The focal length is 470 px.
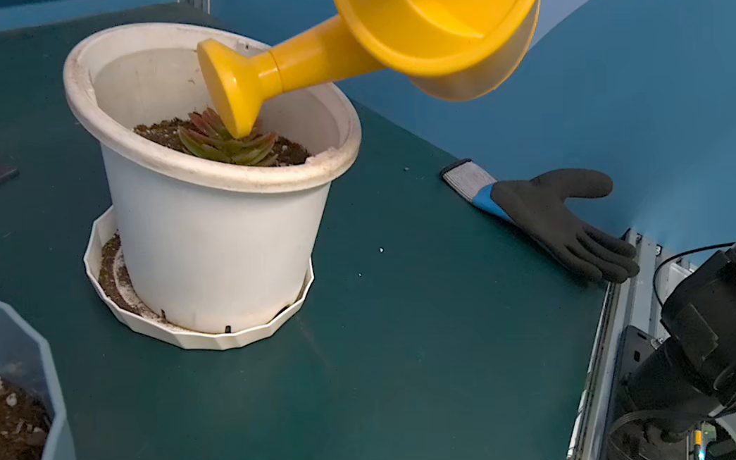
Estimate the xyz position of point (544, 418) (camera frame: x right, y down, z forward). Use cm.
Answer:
(14.5, 14.6, 36.3)

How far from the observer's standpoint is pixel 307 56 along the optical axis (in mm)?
252

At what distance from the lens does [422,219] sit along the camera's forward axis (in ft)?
1.717

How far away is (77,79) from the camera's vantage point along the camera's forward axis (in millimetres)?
270

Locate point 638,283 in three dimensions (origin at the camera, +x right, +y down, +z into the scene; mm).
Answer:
(326, 62, 549)

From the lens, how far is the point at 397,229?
1.639 feet

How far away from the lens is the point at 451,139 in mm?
698

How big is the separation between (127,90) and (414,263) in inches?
10.37

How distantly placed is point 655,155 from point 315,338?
0.489m

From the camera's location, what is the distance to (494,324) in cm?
42.9

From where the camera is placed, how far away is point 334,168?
0.278m

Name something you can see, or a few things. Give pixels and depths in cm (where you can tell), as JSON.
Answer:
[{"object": "small green-red succulent", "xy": [225, 146]}, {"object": "black glove", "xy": [557, 215], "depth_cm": 54.1}, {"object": "white pot", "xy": [213, 236], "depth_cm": 28.0}]

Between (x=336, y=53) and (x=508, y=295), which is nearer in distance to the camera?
(x=336, y=53)

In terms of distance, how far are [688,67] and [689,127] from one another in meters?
0.063

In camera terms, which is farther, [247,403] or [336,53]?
[247,403]

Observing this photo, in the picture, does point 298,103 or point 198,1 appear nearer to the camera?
point 298,103

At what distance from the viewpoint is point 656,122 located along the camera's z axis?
58.2 cm

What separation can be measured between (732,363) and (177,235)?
0.368 m
